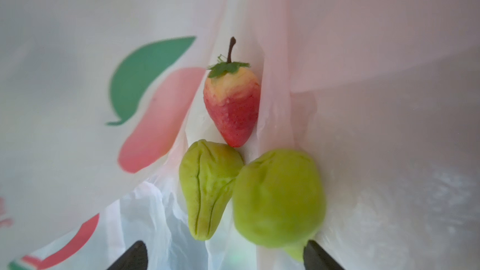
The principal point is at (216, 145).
Operator: What is the vector from the point where the gripper's fingertips close together to the ridged pear? Camera axes: x right, y down, z forward. Unit: cm.
Robot: (-1.3, -1.1, 8.1)
